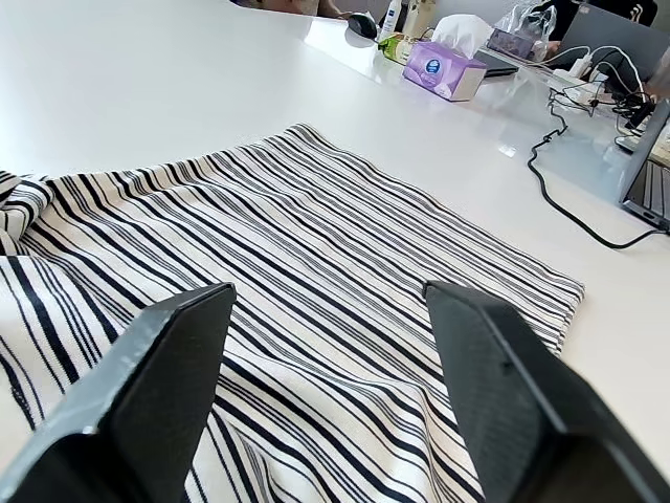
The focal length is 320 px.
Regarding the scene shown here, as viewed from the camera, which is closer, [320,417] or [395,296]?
[320,417]

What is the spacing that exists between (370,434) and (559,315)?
0.656 ft

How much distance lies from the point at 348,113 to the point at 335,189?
0.661 ft

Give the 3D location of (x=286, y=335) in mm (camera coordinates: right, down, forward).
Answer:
(-26, 36, 176)

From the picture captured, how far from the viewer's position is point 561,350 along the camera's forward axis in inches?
9.07

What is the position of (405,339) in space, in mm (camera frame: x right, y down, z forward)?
(46, 43, 199)

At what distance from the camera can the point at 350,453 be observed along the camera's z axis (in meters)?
0.139

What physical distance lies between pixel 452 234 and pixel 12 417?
0.310 m

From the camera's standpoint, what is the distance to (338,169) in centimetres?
32.8

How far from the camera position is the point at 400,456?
142 millimetres

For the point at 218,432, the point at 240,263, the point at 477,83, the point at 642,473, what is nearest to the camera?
the point at 642,473

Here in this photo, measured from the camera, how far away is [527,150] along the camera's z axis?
0.523 m

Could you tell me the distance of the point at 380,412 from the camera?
0.155 m

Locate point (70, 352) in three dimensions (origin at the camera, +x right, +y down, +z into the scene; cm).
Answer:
(-11.1, 3.5, 13.5)

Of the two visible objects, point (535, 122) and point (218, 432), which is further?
point (535, 122)

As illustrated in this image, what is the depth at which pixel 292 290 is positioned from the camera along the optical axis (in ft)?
0.659

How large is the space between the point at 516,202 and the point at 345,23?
0.754 meters

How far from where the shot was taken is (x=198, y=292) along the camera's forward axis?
8.6 centimetres

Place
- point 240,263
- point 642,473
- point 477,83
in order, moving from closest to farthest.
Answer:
point 642,473 < point 240,263 < point 477,83

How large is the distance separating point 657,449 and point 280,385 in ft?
0.790

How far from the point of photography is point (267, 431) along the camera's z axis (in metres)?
0.138

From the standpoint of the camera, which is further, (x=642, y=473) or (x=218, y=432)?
(x=218, y=432)

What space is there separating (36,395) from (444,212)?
32.3cm
